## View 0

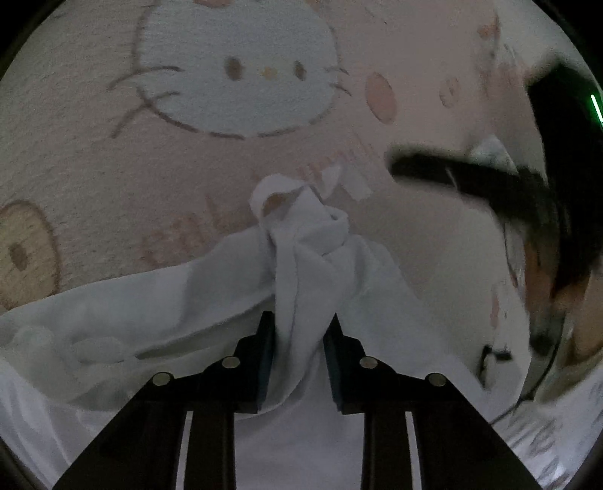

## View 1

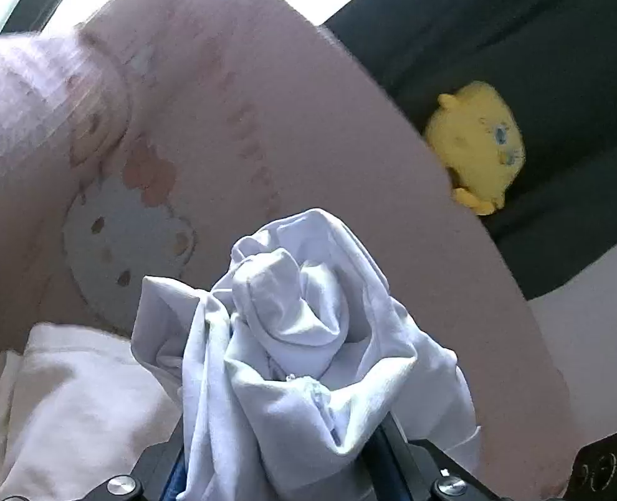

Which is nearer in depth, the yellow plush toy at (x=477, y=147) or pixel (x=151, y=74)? pixel (x=151, y=74)
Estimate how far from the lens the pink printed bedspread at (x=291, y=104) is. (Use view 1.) 420 mm.
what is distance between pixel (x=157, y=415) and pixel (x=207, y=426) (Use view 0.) Somewhere around 16 mm.
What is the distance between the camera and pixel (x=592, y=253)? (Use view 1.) Looks like 588 mm.
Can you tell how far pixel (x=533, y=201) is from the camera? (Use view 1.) Close to 570 mm.
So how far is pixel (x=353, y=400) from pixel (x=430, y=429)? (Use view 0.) ~25 mm
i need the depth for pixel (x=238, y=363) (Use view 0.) It's roughly 66 mm from the lens.
